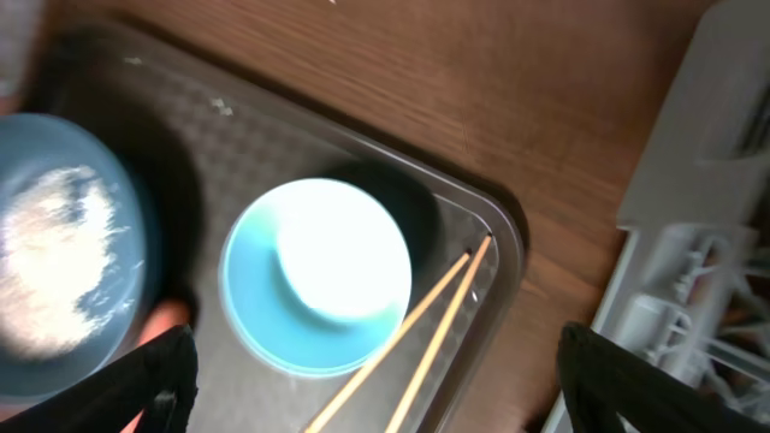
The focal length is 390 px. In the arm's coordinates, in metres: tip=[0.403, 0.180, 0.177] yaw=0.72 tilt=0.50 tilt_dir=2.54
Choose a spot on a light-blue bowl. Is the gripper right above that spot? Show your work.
Light-blue bowl: pixel (314, 347)
Spot straight below the gripper: (417, 279)
Gap right in the picture: about -0.067 m
Gap up in the picture: about -0.043 m
Picture right, in the arm's axes = (cos(yaw), sin(yaw)) = (cos(0.72), sin(0.72)) = (0.752, 0.659)
Picture up, in the arm's axes = (-sin(yaw), cos(yaw)) = (-0.659, 0.752)
Move = gap right * picture right + gap up * picture up = -0.067 * (0.752, 0.659) + (-0.043) * (-0.659, 0.752) = (-0.022, -0.076) m
New position = tip + move = (0.403, 0.180) + (-0.022, -0.076) = (0.381, 0.104) m
Distance to move = sqrt((-0.022)^2 + (-0.076)^2) = 0.079 m
Lined up (within 0.02 m)? 0.079 >= 0.02, so no
